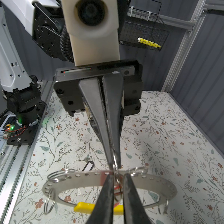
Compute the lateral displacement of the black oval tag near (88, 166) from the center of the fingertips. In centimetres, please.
left by 9.1
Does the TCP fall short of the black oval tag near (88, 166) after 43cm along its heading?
no
